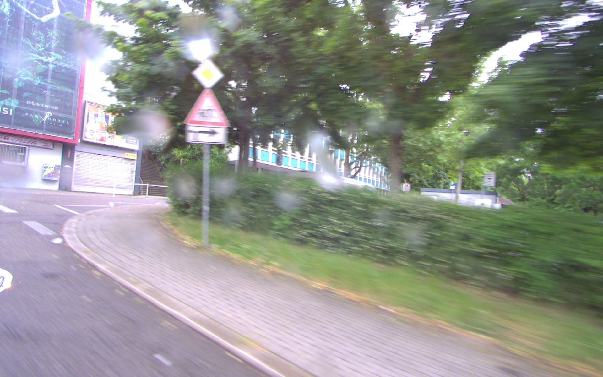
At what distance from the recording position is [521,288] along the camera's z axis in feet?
15.6

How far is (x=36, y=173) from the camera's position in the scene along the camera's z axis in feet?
68.3

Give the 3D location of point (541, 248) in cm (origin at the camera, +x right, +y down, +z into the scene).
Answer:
(344, 71, 446)

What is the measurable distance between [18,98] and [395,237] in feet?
80.1

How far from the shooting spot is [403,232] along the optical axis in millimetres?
5771

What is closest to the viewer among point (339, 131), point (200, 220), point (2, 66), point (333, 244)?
point (333, 244)

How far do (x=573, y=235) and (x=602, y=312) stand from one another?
1.10 m

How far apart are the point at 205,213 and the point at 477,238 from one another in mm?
7050

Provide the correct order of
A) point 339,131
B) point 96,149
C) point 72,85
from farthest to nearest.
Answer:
1. point 96,149
2. point 72,85
3. point 339,131

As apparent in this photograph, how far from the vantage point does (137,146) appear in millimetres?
24840

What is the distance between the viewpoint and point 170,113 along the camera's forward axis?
7396mm

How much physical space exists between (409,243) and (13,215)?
9.64 metres

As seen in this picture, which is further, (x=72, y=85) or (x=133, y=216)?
(x=72, y=85)

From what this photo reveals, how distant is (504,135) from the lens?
5.35 metres

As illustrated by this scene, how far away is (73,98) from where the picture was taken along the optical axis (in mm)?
21222

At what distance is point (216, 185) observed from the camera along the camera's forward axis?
8591 mm

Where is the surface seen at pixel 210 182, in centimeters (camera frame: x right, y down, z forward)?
(-258, -39, 868)

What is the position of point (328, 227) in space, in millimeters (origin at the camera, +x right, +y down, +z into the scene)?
(531, 622, 6545)

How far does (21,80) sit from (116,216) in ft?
56.7

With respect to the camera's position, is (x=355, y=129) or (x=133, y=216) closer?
(x=355, y=129)

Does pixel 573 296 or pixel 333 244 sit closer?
pixel 573 296

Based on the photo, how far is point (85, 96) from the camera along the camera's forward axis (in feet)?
74.4

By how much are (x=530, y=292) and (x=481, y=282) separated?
36.1 inches
